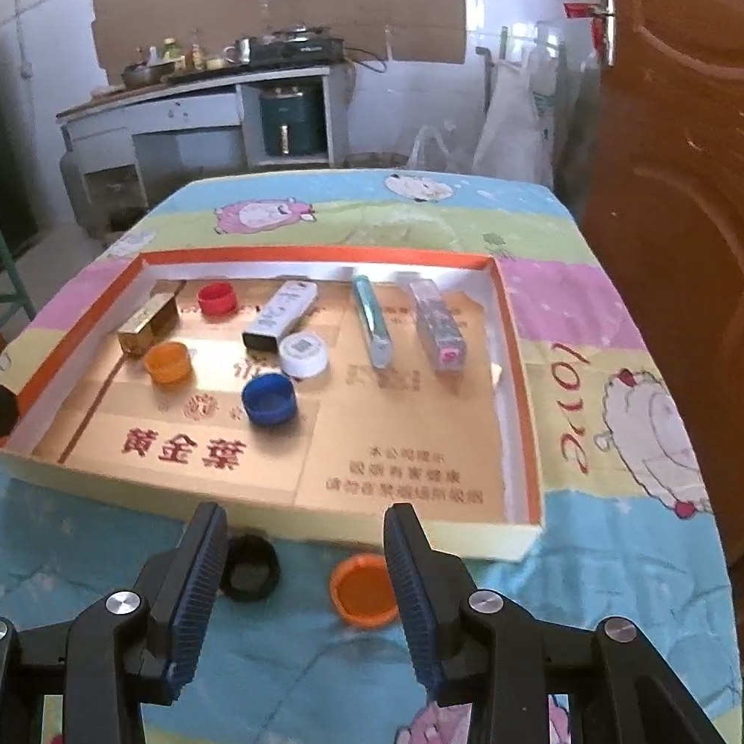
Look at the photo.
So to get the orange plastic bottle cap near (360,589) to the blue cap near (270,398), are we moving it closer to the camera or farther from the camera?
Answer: Farther.
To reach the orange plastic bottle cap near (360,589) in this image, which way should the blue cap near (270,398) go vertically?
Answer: Down.
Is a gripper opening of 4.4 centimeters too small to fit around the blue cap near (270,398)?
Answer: No.
